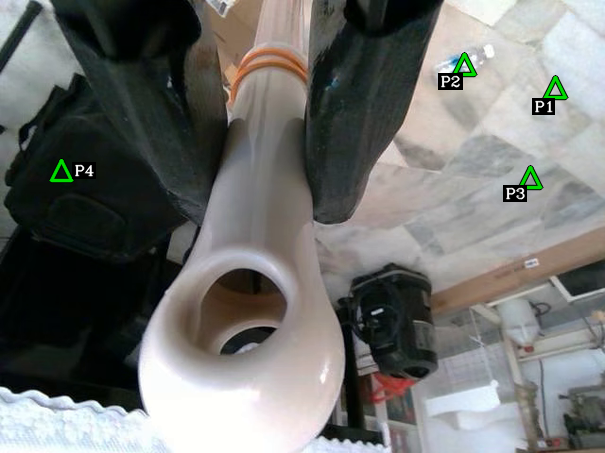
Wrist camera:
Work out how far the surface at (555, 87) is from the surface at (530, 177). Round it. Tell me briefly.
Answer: approx 30cm
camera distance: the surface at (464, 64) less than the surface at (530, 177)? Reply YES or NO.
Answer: YES
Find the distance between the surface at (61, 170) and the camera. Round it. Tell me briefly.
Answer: Around 89cm.
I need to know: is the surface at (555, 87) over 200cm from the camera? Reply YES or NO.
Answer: NO
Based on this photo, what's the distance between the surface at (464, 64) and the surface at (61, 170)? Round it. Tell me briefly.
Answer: The distance is about 97cm.
